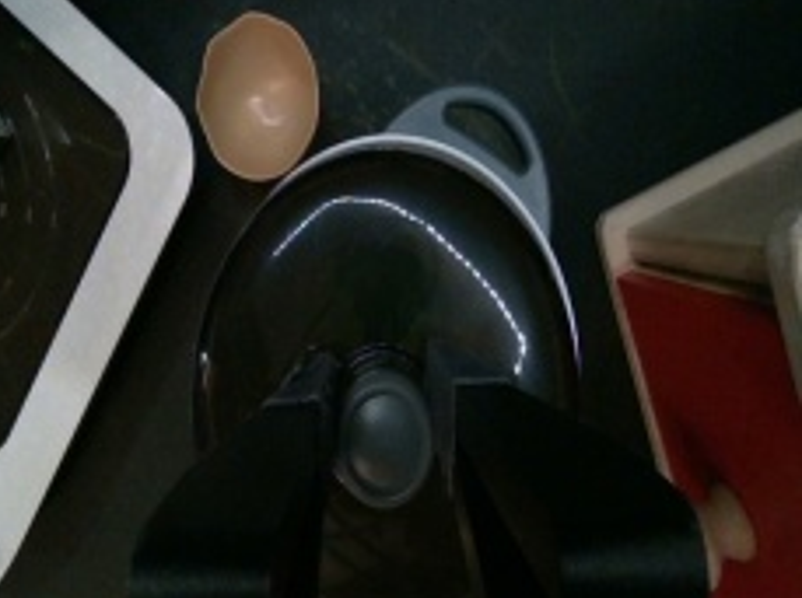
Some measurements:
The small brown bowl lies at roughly 206 mm from the camera.
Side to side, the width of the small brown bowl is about 43 mm.
